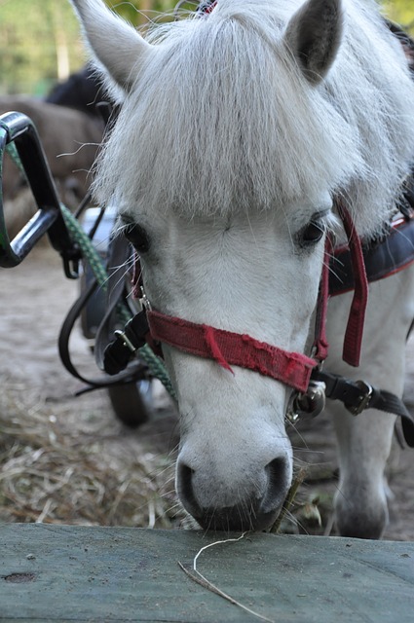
Looking through the camera, the green rope @ (122,309) is about 1.53m away.
The harness strap @ (357,291) is at a depth of 1.26m.
Point (187,367) appears at a camera distance of 1.06m.
Along the camera's viewing axis, point (376,334) is 1.40m out.
